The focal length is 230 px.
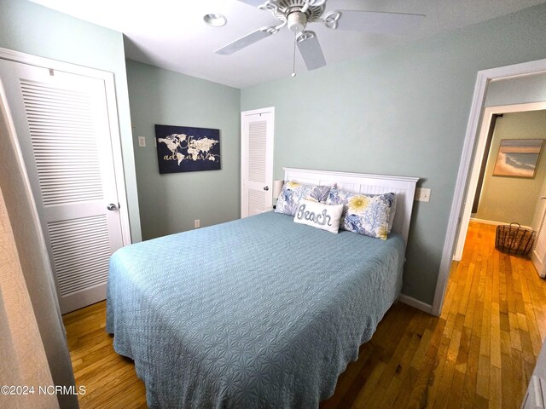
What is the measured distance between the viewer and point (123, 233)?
7.22 ft

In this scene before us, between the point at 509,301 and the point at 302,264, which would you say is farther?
the point at 509,301

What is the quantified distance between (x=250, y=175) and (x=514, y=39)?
2979mm

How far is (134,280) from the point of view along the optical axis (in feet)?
4.20

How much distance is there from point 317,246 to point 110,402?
1599mm

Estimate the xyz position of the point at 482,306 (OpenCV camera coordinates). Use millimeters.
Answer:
(2036, 991, 2199)

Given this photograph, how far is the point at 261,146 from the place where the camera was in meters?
3.36

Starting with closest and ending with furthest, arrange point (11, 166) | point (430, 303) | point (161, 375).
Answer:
point (11, 166), point (161, 375), point (430, 303)

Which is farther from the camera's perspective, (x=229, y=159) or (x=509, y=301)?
(x=229, y=159)

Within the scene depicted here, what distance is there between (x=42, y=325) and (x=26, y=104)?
6.15 ft

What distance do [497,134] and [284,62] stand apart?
15.6 ft

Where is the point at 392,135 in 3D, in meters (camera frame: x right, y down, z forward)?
(1.14, -0.66, 2.16)

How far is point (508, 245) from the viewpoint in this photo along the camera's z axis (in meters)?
3.36

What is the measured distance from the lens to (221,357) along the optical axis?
82cm

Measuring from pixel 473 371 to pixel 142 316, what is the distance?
2.15 m

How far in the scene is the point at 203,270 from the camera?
138cm

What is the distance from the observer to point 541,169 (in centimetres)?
405

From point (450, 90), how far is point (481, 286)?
7.08 feet

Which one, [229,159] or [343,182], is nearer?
[343,182]

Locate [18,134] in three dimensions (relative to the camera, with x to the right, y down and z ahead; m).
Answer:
(-1.81, -0.50, 1.61)

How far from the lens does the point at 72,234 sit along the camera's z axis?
1945 millimetres

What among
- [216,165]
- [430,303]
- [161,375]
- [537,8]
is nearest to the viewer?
[161,375]

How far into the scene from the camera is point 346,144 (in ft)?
8.13
